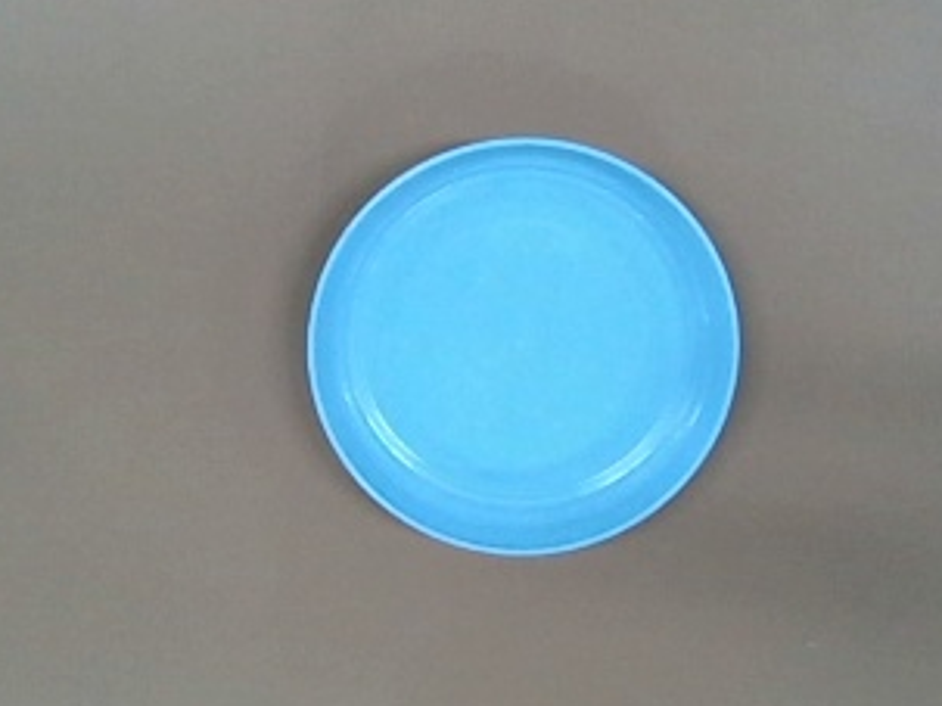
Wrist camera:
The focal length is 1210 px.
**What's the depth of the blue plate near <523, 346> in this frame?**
56.6 cm.

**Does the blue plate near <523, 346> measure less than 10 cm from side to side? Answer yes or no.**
No.

